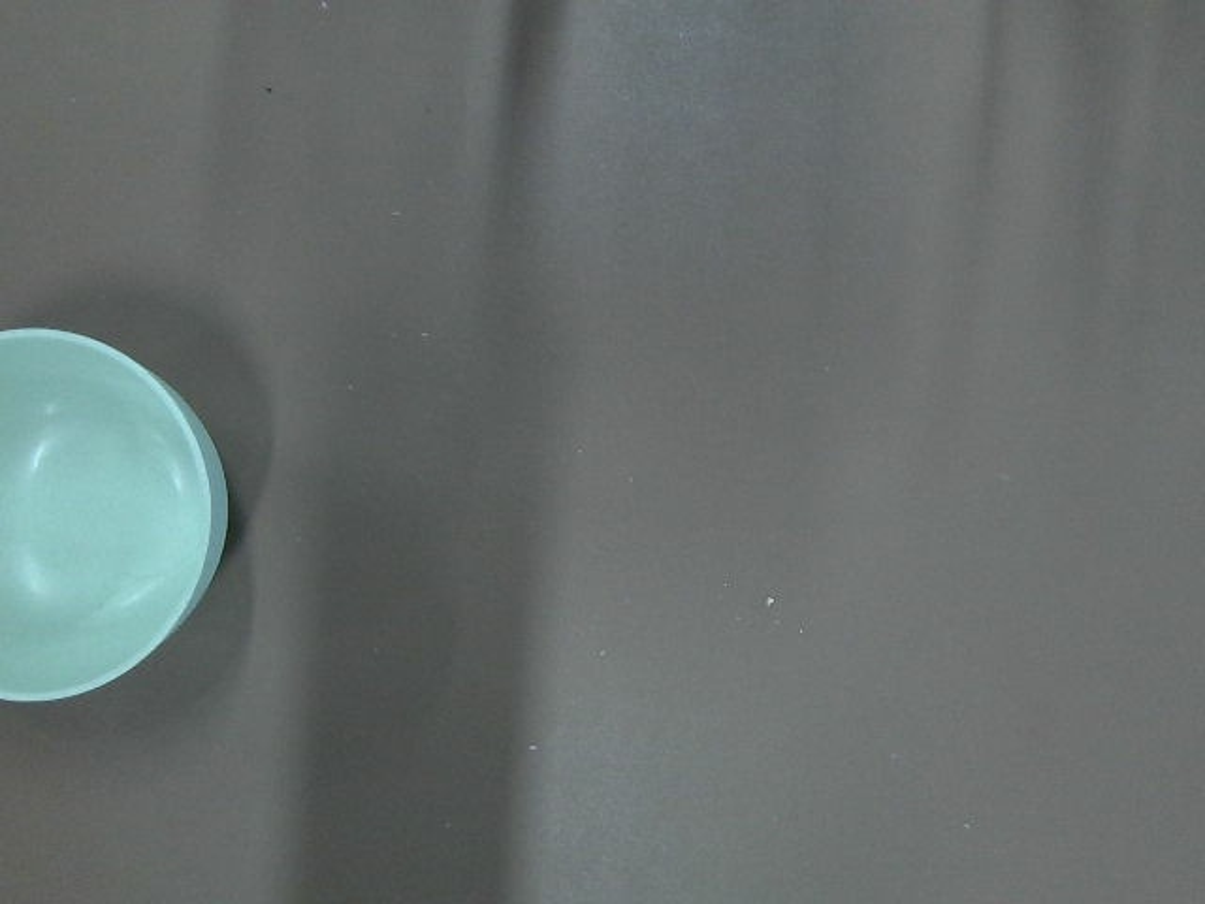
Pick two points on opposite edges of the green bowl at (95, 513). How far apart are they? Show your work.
Physical size ~ 12.1 cm
Edge pixels: (113, 349), (113, 680)
Size in the image = 680 - 349 = 331 px
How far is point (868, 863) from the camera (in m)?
0.355
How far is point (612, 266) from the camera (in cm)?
36.7
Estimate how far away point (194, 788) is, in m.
0.363
